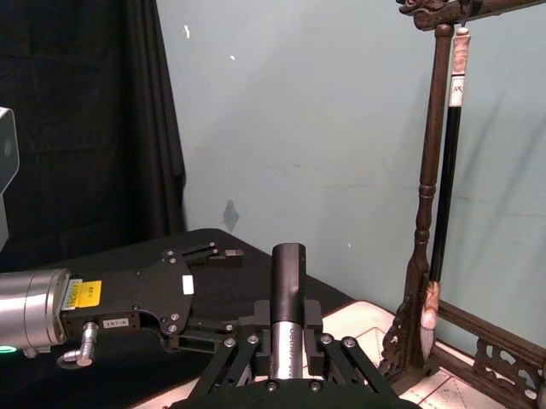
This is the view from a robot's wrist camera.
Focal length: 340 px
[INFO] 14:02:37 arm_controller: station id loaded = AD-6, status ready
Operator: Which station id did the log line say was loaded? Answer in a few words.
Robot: AD-6
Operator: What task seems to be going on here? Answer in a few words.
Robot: Holding a dark cylindrical object upright
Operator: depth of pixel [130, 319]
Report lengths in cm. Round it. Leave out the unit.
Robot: 26
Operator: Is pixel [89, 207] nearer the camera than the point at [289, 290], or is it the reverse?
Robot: point at [289, 290]
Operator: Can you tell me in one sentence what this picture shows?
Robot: A gripper holds a dark cylinder with a silvery lower part, with another robot gripper at the left, a black-covered surface behind, and a large brush hanging from a carved wooden stand at the right.
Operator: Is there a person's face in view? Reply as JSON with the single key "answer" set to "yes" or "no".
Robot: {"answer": "no"}
